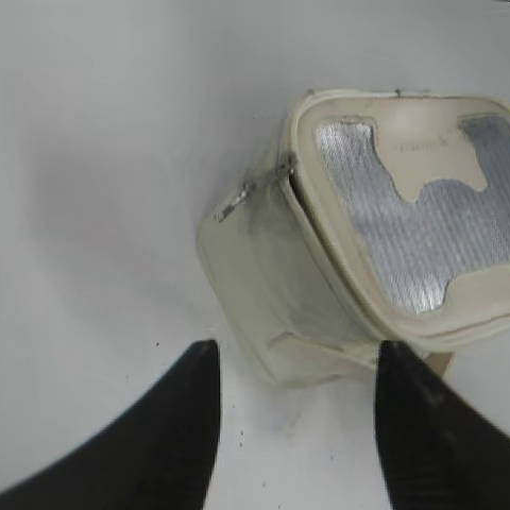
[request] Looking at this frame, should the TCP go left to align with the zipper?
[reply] yes
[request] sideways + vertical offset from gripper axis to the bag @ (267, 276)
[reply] left: 1.5 cm, down: 5.3 cm
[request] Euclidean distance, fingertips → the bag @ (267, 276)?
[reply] 17.3 cm
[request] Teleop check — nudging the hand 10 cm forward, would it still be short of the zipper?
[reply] yes
